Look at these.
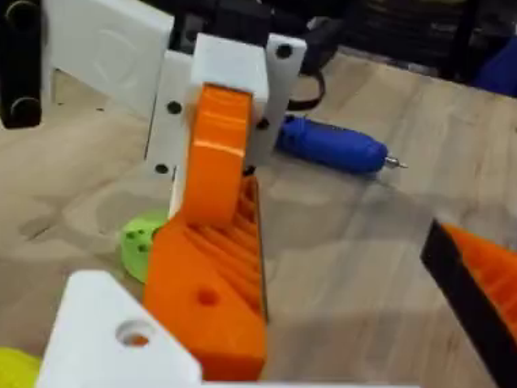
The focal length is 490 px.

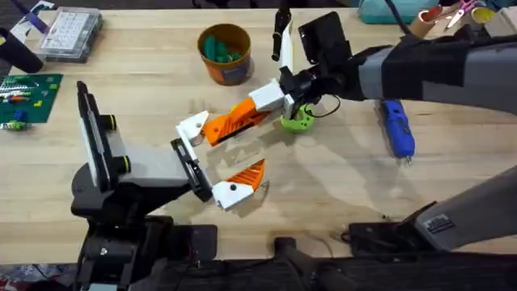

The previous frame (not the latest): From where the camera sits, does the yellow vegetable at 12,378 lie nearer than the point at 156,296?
nope
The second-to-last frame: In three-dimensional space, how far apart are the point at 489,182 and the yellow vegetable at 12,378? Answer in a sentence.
The distance of the point at 489,182 from the yellow vegetable at 12,378 is about 0.546 m.
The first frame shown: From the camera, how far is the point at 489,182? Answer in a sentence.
The camera is separated from the point at 489,182 by 0.610 m.
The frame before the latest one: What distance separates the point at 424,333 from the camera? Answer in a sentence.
Measured from the camera, the point at 424,333 is 0.392 m away.
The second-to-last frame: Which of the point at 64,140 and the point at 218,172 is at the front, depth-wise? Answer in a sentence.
Measured from the camera, the closer of the point at 64,140 and the point at 218,172 is the point at 218,172.
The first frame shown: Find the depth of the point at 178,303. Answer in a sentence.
From where the picture was taken, the point at 178,303 is about 0.098 m away.
